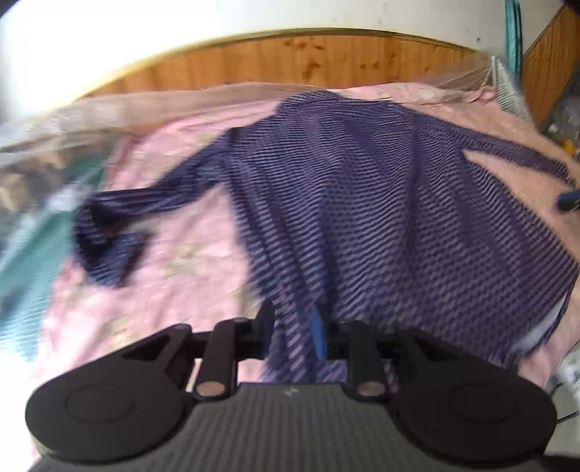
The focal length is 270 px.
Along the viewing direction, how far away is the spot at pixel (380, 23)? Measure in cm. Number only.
56
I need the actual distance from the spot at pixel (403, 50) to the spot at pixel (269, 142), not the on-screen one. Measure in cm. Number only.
58
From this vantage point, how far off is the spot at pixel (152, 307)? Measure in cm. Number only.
28
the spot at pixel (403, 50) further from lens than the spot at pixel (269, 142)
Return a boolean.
true
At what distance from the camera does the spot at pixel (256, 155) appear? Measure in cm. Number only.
47
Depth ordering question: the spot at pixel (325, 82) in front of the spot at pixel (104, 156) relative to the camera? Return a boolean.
false
